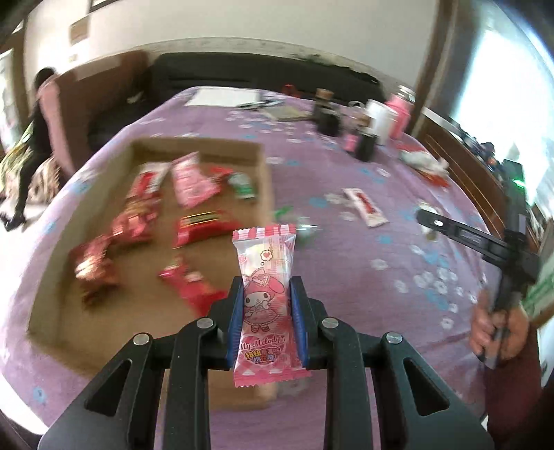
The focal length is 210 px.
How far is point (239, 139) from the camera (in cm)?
36.0
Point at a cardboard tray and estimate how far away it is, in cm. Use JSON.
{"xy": [112, 316], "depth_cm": 13.4}
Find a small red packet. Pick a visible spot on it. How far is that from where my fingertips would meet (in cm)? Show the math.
Where the fingertips would meet: pixel (266, 283), depth ≈ 13.1 cm
Small red packet: pixel (199, 227), depth ≈ 19.3 cm
Forward = object depth − fingertip depth = 19.3 − 13.1 = 6.2 cm
Right of the fingertips ≈ -6.3 cm
Down from the fingertips ≈ -3.5 cm
Distance = √(forward² + right² + down²) = √(6.2² + (-6.3)² + (-3.5)²) = 9.5 cm
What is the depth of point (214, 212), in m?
0.21
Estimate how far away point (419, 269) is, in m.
0.23
